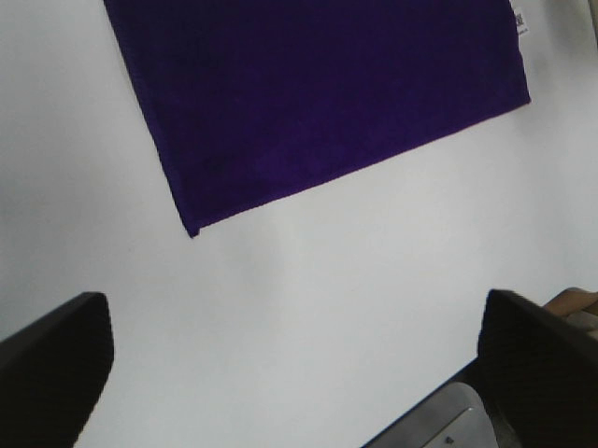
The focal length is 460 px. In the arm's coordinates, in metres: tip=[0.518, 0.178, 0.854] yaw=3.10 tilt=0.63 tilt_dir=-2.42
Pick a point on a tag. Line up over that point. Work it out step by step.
Tag: pixel (519, 21)
Going straight down, the gripper lands at: (171, 276)
Error right in the image ≈ 0.300 m
Error up in the image ≈ 0.210 m
Image right, in the arm's axes = (cos(yaw), sin(yaw)) = (cos(3.10), sin(3.10)) = (-0.999, 0.042)
Image up, in the arm's axes = (-sin(yaw), cos(yaw)) = (-0.042, -0.999)
Move = error right * image right + error up * image up = 0.300 * (-0.999, 0.042) + 0.210 * (-0.042, -0.999) = (-0.309, -0.197) m
New position = tip + move = (0.518, 0.178) + (-0.309, -0.197) = (0.209, -0.019) m
Distance to move = sqrt((-0.309)^2 + (-0.197)^2) = 0.366 m
Lined up to begin with (within 0.02 m)? 0.366 >= 0.02, so no
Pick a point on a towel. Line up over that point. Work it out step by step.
Towel: pixel (318, 94)
Going straight down, the gripper lands at: (171, 276)
Error right in the image ≈ 0.090 m
Error up in the image ≈ 0.110 m
Image right, in the arm's axes = (cos(yaw), sin(yaw)) = (cos(3.10), sin(3.10)) = (-0.999, 0.042)
Image up, in the arm's axes = (-sin(yaw), cos(yaw)) = (-0.042, -0.999)
Move = error right * image right + error up * image up = 0.090 * (-0.999, 0.042) + 0.110 * (-0.042, -0.999) = (-0.095, -0.106) m
New position = tip + move = (0.518, 0.178) + (-0.095, -0.106) = (0.423, 0.072) m
Distance to move = sqrt((-0.095)^2 + (-0.106)^2) = 0.142 m
Lined up to begin with (within 0.02 m)? 0.142 >= 0.02, so no
